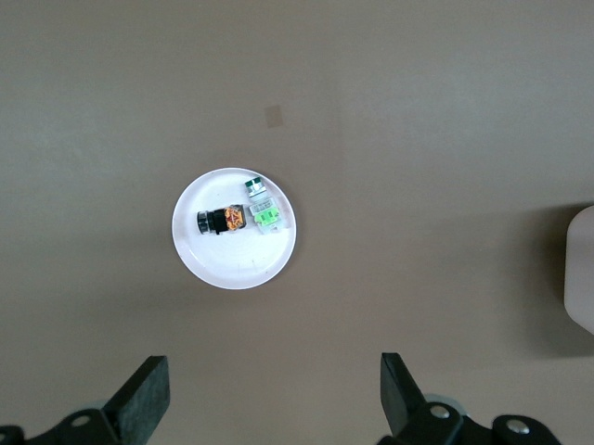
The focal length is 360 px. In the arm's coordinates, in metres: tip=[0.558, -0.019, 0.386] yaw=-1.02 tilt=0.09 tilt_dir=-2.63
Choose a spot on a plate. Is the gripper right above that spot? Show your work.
Plate: pixel (242, 259)
Going straight down, the gripper lands at: (293, 222)
Offset right in the image ~ -0.081 m
Offset up in the image ~ -0.059 m
Image right, in the arm's axes = (cos(yaw), sin(yaw)) = (cos(-1.02), sin(-1.02)) = (0.523, -0.852)
Image up, in the arm's axes = (-sin(yaw), cos(yaw)) = (0.852, 0.523)
Move = offset right * image right + offset up * image up = -0.081 * (0.523, -0.852) + (-0.059) * (0.852, 0.523) = (-0.093, 0.038) m
New position = tip + move = (0.558, -0.019) + (-0.093, 0.038) = (0.465, 0.019) m
Length of the move = sqrt((-0.093)**2 + 0.038**2) = 0.100 m
Lined up (within 0.02 m)? 0.100 >= 0.02, so no
